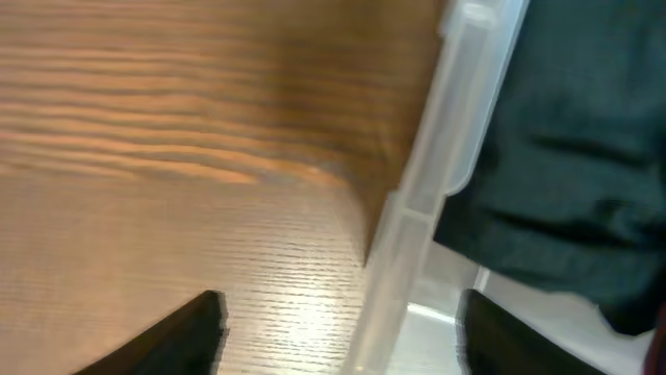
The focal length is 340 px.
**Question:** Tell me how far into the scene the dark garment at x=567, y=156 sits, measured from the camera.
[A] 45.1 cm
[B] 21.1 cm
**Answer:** [B]

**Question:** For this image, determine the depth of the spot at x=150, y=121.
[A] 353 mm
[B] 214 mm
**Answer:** [B]

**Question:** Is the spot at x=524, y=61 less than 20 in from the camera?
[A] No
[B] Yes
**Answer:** [B]

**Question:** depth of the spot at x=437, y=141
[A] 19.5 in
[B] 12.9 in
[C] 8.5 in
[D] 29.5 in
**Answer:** [C]

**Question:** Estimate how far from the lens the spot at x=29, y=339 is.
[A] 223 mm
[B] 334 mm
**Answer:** [A]

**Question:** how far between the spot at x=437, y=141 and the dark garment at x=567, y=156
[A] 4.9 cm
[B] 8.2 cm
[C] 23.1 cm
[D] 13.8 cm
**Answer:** [B]

